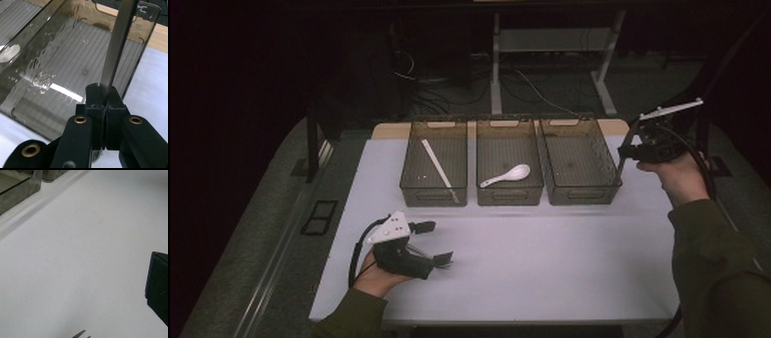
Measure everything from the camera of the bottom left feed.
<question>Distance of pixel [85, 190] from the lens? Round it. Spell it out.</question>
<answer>Thirty-six centimetres</answer>
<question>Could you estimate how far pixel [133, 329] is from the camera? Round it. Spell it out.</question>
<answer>Nineteen centimetres</answer>
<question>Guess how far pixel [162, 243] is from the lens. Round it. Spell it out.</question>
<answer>Thirty centimetres</answer>
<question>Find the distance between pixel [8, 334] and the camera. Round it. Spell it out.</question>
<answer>Sixteen centimetres</answer>
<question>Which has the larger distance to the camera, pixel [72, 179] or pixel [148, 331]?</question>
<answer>Pixel [72, 179]</answer>
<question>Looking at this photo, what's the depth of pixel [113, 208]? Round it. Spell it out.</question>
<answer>Thirty-four centimetres</answer>
